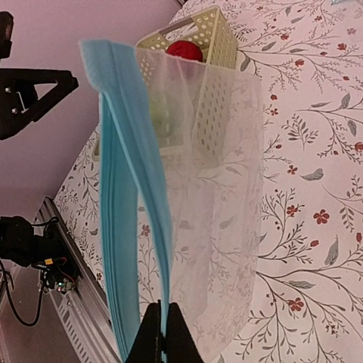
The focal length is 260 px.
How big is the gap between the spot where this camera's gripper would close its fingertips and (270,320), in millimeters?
203

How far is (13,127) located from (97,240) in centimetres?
30.1

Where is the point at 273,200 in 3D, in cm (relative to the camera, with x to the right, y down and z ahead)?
(11.0, 2.3, 29.2)

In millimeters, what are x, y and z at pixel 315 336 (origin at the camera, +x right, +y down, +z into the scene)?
(138, 154, 204)

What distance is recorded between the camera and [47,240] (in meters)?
0.483

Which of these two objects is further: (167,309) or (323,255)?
(323,255)

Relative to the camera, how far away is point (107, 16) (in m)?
0.576

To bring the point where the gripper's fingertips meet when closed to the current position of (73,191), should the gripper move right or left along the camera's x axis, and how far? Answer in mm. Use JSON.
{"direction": "left", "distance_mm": 253}

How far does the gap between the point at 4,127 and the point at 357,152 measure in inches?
14.59

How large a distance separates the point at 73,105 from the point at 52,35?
19.7 centimetres

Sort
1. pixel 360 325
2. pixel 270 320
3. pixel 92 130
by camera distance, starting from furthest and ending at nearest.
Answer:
pixel 92 130 > pixel 270 320 > pixel 360 325

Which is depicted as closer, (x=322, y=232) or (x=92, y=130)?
(x=322, y=232)

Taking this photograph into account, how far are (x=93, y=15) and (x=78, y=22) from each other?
4.9 centimetres

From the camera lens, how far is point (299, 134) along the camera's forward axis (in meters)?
0.301

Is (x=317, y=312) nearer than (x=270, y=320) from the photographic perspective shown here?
Yes

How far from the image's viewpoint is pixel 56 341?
16.41 inches

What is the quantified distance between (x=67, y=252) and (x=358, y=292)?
0.511 meters

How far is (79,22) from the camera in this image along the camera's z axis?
0.536 m

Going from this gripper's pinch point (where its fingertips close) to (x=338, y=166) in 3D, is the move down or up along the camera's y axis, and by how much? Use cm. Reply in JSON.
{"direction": "up", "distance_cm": 6.9}

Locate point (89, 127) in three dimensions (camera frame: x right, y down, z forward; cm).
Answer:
(-25.2, -14.8, 67.1)

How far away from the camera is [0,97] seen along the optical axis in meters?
0.192

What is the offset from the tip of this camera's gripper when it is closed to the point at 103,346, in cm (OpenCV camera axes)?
(-11.4, 21.8, 25.4)

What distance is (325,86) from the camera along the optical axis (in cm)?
29.7

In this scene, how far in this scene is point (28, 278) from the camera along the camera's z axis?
0.569 meters

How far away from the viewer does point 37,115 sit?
0.217 meters

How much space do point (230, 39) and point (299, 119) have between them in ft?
0.690

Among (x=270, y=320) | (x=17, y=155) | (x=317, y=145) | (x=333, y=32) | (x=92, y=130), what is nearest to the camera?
(x=270, y=320)
